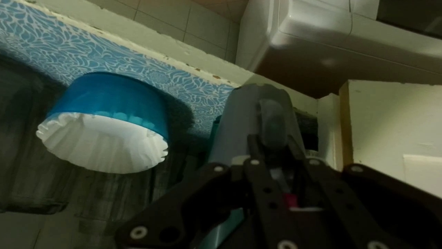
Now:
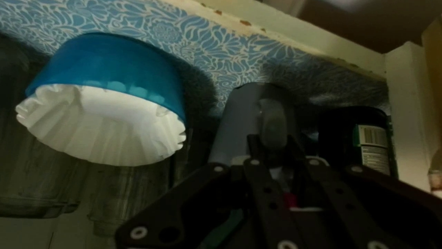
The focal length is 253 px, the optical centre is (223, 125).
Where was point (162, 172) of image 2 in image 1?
[143, 179]
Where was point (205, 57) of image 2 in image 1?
[186, 94]
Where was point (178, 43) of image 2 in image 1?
[167, 84]
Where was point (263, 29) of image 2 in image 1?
[228, 81]
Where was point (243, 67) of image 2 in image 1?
[215, 102]
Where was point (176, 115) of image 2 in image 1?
[161, 137]
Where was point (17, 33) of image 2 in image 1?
[40, 66]
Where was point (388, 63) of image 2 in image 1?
[319, 106]
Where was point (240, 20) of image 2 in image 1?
[213, 75]
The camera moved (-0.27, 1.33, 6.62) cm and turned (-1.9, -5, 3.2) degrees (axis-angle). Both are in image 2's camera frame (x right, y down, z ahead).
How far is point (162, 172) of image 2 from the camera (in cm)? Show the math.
Same point in image 1: (143, 179)
Lens distortion: small
Corrected for the turn = (143, 179) rotated by (1.9, 5, -3.2) degrees = (170, 173)
Shift in x = 170 - 162 = 8 px, too small to triangulate
Depth: about 30.7 cm
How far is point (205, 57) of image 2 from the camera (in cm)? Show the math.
Same point in image 1: (186, 94)
Lens distortion: small
Corrected for the turn = (186, 94) rotated by (1.9, 5, -3.2) degrees = (206, 87)
Shift in y = 87 - 57 = 30 px
Pixels from centre = 87 - 125 = -38 px
Depth = (focal length * move down - pixels from centre * move ahead) / shift = (253 * 1.33 - (-38) * 6.62) / 30 = (336.49 - (-251.56)) / 30 = 588.05 / 30 = 19.6 cm
